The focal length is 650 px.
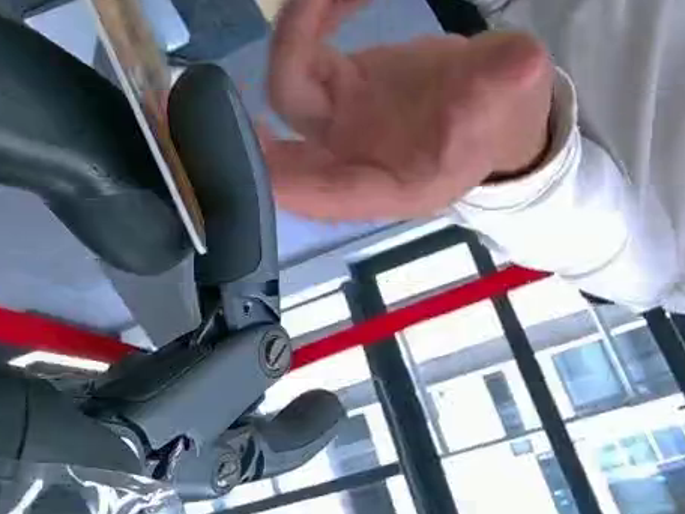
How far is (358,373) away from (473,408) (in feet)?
1.901

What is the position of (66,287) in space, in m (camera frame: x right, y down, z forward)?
(-1.265, 0.144, 2.832)

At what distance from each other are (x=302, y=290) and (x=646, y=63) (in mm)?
3029

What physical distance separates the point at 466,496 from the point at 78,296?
6.698 feet

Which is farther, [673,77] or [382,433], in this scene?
[382,433]

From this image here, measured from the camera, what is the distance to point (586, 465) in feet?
10.080

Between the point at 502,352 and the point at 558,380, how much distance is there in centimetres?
26.6

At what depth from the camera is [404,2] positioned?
175.7cm

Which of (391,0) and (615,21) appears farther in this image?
(391,0)

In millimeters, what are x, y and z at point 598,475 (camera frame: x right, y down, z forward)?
(1086, 945, 3051)

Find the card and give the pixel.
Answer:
(119,48)

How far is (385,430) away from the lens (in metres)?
3.323

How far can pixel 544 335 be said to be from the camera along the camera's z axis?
3256 millimetres

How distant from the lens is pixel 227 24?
1623 millimetres

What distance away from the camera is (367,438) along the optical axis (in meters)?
3.338

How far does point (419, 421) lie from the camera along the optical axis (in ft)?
10.722

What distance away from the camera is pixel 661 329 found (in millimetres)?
3140

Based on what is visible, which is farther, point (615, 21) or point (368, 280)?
point (368, 280)
